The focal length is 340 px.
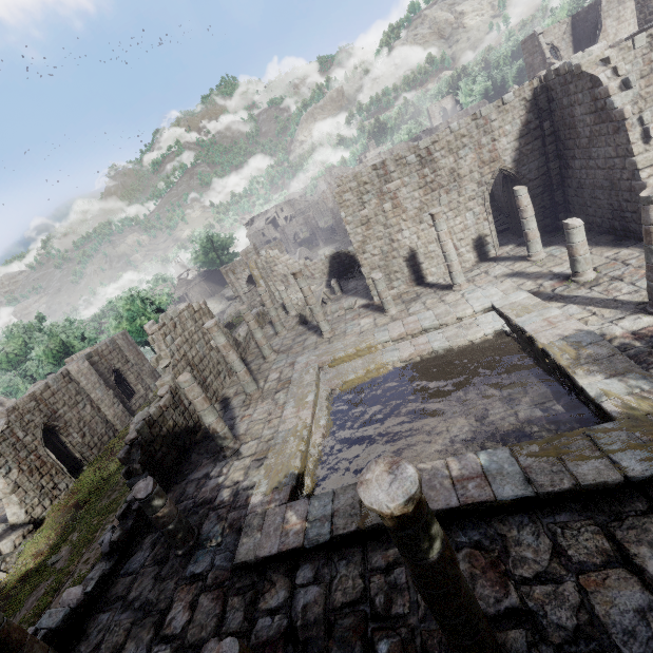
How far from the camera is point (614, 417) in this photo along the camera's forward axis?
6.85m

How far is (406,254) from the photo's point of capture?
61.3ft

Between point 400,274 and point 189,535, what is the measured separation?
609 inches

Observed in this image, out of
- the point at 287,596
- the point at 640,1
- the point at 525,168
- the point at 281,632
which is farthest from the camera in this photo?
the point at 640,1

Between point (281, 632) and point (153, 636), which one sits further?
point (153, 636)

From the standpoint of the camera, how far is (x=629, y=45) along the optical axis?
14.6 metres

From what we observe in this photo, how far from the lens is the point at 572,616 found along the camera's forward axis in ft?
15.6

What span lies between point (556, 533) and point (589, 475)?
3.86 ft

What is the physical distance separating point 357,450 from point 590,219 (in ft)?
48.7

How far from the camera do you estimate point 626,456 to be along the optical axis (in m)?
6.04

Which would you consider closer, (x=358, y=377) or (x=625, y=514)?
(x=625, y=514)

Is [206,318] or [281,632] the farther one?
[206,318]

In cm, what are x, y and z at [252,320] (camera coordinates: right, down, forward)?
(-391, -34, 1779)

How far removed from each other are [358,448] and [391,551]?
3572mm

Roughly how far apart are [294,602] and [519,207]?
16059 mm

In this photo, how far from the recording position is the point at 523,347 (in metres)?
10.8

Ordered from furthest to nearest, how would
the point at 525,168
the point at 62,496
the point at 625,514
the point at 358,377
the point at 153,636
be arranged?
the point at 62,496, the point at 525,168, the point at 358,377, the point at 153,636, the point at 625,514

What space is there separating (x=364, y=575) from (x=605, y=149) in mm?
16376

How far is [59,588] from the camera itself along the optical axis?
12752mm

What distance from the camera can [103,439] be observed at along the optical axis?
2327cm

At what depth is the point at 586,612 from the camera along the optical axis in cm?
475

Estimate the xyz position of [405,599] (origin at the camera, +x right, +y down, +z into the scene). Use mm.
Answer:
(1352, 4681, 5785)

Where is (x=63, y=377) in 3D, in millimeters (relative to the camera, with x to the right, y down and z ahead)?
(-17568, 3377, 22293)
